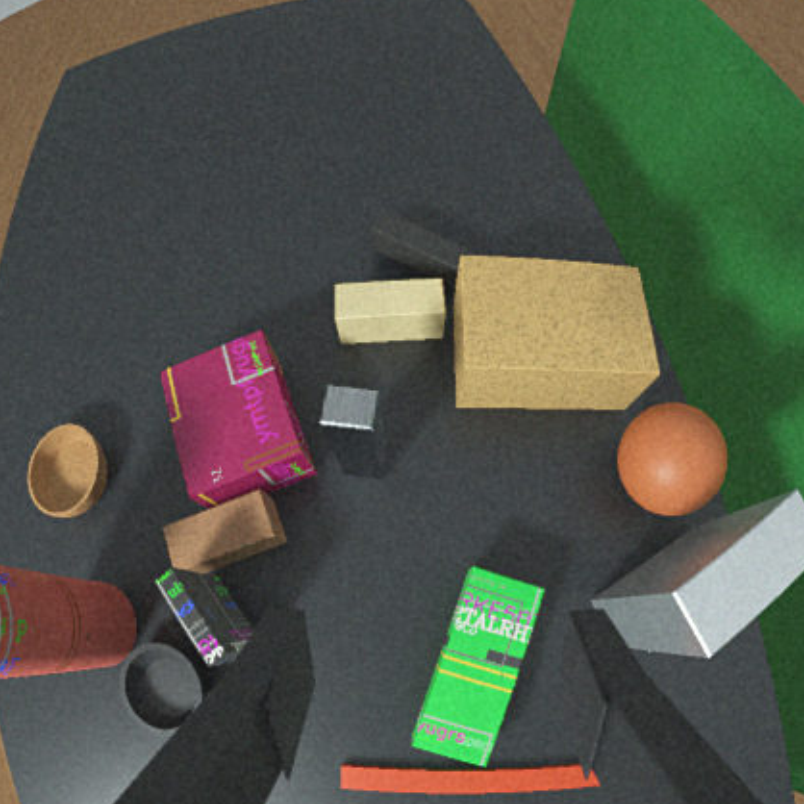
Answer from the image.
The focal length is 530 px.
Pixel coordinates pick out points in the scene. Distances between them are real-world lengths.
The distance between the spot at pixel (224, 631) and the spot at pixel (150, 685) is 9 centimeters.
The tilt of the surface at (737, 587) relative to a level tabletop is 0°.
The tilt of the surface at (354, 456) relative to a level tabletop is 90°.
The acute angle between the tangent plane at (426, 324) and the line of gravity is 1°.
